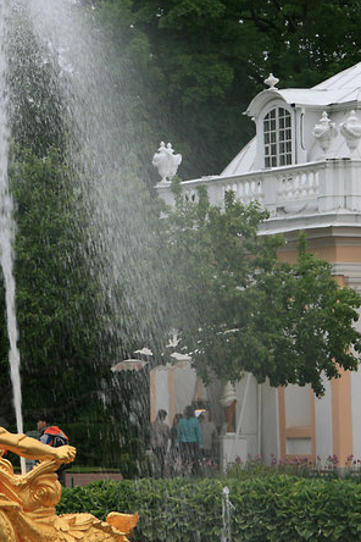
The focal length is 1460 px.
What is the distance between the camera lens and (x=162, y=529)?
15.1 metres

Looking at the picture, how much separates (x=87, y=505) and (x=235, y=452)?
40.2 ft

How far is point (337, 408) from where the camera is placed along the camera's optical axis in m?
26.6

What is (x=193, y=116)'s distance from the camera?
123ft

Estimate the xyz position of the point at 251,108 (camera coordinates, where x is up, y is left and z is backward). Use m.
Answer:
(3.41, -1.50, -30.69)

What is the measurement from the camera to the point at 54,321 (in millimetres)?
28542

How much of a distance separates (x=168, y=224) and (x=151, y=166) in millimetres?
11874

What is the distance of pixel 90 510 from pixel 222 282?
7930 mm

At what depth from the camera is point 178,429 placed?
77.1ft

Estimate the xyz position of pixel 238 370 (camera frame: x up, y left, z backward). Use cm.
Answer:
(-156, -91, -2302)

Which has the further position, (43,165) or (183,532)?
(43,165)

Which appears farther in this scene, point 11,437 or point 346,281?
point 346,281

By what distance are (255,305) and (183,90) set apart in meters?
15.8

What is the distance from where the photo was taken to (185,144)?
37001 millimetres

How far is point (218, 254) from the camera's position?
23274 millimetres

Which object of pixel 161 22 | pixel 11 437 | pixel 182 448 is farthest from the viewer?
pixel 161 22

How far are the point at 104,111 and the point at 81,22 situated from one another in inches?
87.6

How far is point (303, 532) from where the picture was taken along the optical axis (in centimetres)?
1441

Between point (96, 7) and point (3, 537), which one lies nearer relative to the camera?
point (3, 537)

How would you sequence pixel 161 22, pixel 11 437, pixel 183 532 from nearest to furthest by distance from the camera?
pixel 11 437 → pixel 183 532 → pixel 161 22

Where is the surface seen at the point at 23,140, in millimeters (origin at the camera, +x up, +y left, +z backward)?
(2931, 3535, -32903)

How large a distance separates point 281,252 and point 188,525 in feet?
43.5

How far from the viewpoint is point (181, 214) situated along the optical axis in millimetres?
23997
